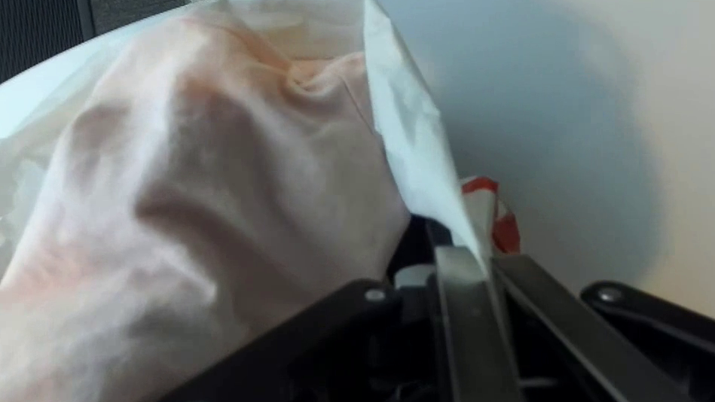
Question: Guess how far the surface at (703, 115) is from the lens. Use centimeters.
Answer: 26.2 cm.

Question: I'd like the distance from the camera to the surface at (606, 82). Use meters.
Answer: 0.266 m.

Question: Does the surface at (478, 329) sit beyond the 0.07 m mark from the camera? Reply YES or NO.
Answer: YES.

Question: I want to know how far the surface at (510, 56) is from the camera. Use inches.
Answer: 10.6 in.

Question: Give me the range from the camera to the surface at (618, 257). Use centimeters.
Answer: 27.3 cm.

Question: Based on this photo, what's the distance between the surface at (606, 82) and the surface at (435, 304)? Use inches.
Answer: 7.8 in.

